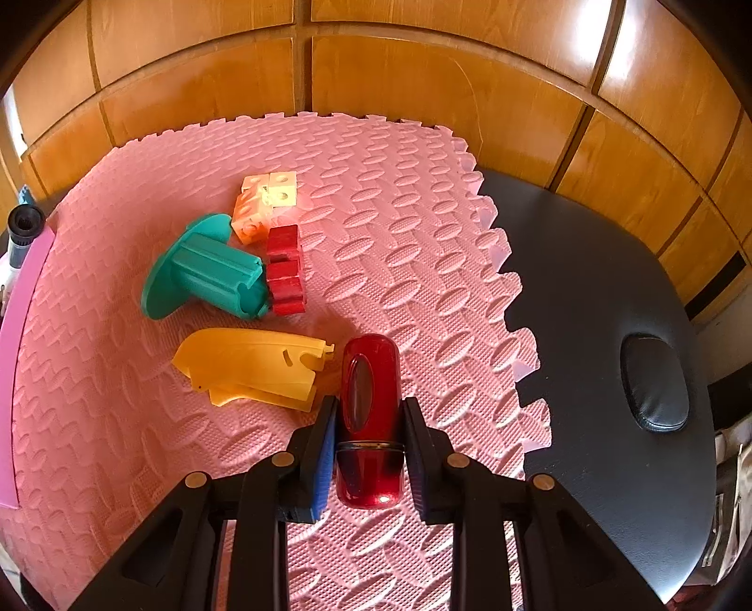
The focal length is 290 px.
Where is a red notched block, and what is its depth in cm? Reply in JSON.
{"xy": [284, 270], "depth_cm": 12.6}
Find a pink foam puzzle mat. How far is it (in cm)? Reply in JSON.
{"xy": [423, 244], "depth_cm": 18.7}
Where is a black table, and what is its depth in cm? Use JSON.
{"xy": [611, 301], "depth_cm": 21.1}
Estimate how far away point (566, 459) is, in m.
0.129
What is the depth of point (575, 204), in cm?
31.0
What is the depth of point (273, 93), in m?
0.275
